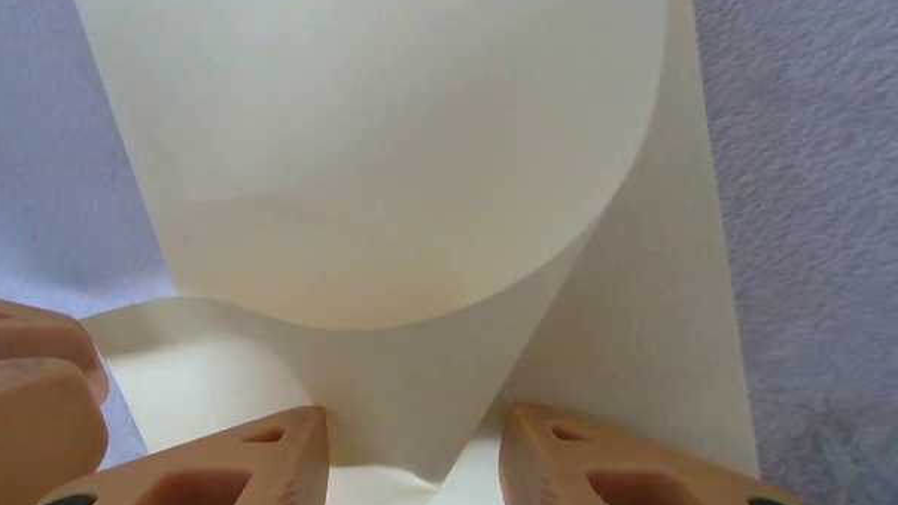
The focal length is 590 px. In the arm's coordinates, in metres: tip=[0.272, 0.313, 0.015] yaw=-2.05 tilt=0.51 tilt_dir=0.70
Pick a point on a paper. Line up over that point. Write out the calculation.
Paper: pixel (380, 75)
Spot straight below the gripper: (438, 412)
Error right in the image ≈ -0.008 m
Error up in the image ≈ 0.055 m
Image right, in the arm's axes = (cos(yaw), sin(yaw)) = (cos(-2.05), sin(-2.05)) = (-0.461, -0.887)
Image up, in the arm's axes = (-sin(yaw), cos(yaw)) = (0.887, -0.461)
Move = error right * image right + error up * image up = -0.008 * (-0.461, -0.887) + 0.055 * (0.887, -0.461) = (0.052, -0.018) m
Goal = tip + move = (0.272, 0.313) + (0.052, -0.018) = (0.324, 0.295) m
Distance to move = sqrt(0.052^2 + (-0.018)^2) = 0.055 m
Lined up before moving (within 0.02 m)? 0.055 >= 0.02, so no
